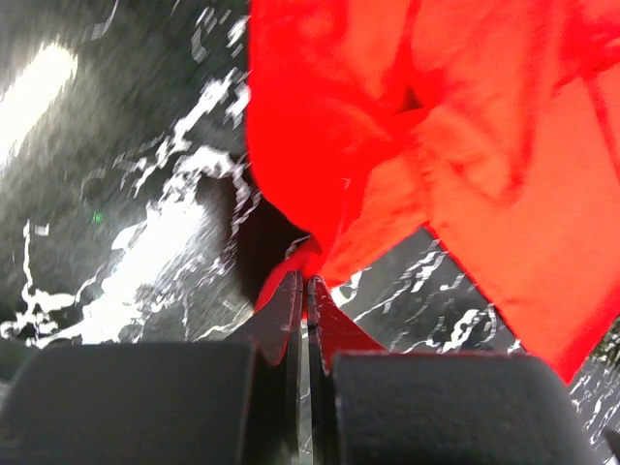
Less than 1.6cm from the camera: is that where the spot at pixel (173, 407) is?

no

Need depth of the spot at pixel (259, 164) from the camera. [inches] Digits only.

9.4

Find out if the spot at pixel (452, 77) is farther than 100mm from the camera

yes

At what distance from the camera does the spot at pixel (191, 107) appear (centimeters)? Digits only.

21.4

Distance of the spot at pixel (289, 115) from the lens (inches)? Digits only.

9.3

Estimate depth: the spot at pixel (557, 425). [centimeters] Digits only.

3.0

